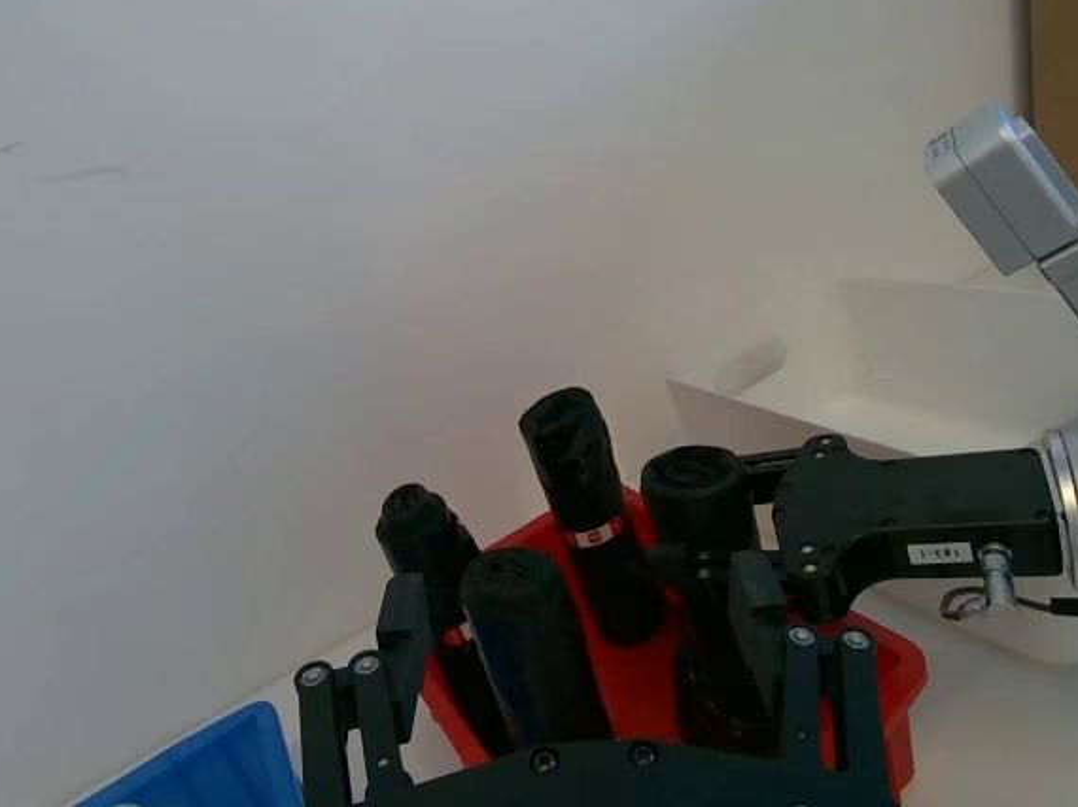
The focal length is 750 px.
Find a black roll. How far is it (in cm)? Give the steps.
Position in the image: (536, 647)
Endpoints: (484, 668), (580, 633)
Apparent size = √((580 − 484)² + (668 − 633)²) = 102 px
Real size ≈ 3.9 cm
Distance from the camera = focal length × real size / apparent size = 750 × 3.9 / 102 = 28.7 cm
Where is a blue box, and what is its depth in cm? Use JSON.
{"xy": [226, 760], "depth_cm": 38.7}
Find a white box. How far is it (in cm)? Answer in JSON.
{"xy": [923, 356], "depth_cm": 55.7}
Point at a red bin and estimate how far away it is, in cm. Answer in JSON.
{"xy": [903, 671], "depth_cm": 30.6}
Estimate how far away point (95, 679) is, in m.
0.453
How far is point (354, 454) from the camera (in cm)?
51.3
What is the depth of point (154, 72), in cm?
41.8
